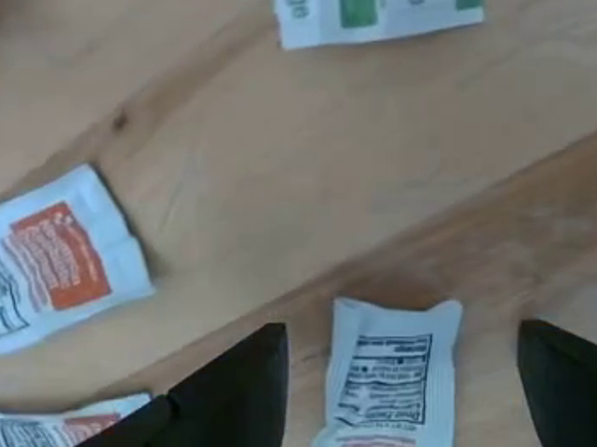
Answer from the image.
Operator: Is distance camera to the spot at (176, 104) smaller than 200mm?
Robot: yes
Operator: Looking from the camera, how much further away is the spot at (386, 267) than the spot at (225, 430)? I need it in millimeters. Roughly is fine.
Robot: roughly 34mm
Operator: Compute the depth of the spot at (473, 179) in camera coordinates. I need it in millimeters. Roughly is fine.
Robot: roughly 93mm
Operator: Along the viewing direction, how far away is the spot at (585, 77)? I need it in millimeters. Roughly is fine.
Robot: roughly 84mm
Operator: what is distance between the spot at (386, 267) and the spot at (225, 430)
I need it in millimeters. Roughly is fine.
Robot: roughly 46mm
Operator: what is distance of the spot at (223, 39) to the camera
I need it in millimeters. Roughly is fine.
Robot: roughly 94mm
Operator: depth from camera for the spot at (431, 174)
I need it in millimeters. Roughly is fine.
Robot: roughly 95mm
